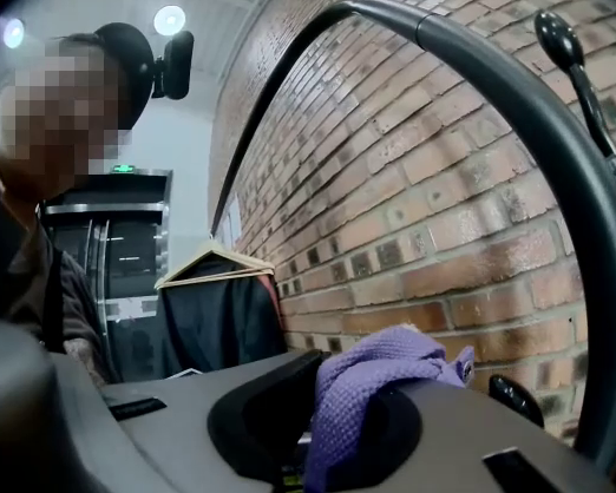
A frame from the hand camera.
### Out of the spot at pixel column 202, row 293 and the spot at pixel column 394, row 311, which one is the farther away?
spot at pixel column 202, row 293

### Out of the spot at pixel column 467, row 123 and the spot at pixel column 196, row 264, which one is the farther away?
spot at pixel column 196, row 264

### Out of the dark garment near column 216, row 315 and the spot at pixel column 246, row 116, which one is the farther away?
spot at pixel column 246, row 116

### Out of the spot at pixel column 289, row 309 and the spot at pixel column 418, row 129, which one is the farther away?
spot at pixel column 289, row 309

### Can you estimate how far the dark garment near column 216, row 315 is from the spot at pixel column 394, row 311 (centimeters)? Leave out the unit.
57.4

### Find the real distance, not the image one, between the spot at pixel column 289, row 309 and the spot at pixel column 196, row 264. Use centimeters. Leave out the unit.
40.5

